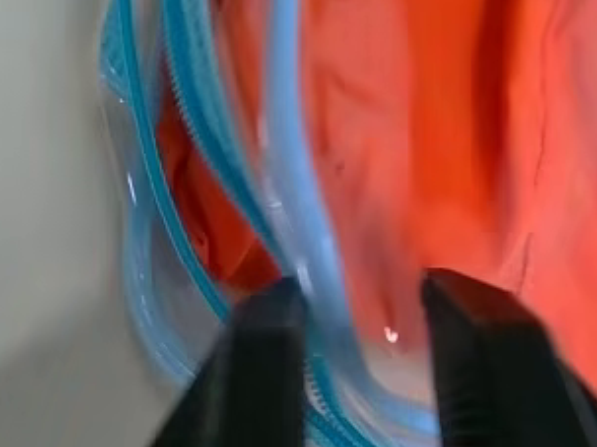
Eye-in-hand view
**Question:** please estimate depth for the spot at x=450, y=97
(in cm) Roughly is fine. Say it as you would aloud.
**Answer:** Fourteen centimetres.

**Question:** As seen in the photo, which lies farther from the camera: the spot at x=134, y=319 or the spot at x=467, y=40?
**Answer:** The spot at x=467, y=40.

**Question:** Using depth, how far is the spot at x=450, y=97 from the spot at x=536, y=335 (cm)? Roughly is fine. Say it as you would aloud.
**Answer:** Seven centimetres.

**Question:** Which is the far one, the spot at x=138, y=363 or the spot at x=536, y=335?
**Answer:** The spot at x=138, y=363.

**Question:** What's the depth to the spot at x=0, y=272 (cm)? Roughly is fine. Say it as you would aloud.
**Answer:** Twelve centimetres.

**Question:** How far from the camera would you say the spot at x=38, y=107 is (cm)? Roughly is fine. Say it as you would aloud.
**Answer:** Thirteen centimetres.

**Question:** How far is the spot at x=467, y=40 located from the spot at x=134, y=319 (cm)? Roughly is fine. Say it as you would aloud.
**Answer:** Eight centimetres.

